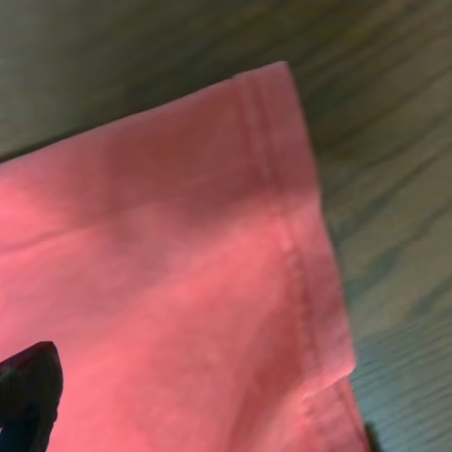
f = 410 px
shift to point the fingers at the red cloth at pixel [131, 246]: Left: 4.7cm / up: 0.1cm
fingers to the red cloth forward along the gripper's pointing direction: 6.1cm
